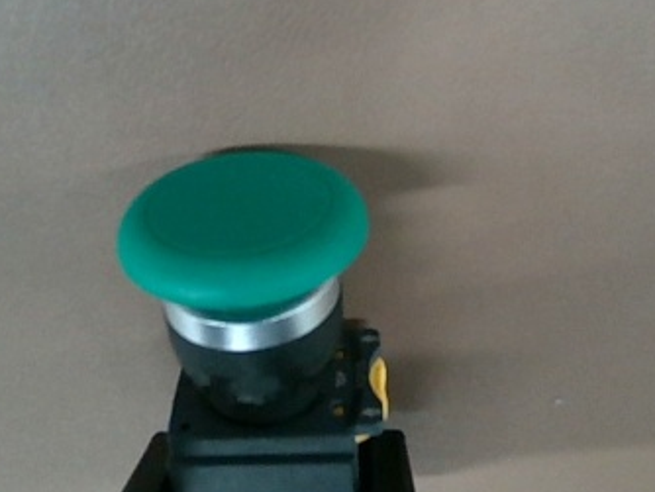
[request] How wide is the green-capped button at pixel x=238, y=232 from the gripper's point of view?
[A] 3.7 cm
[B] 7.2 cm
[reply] [A]
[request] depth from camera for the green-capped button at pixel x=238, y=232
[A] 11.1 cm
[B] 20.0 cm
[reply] [A]
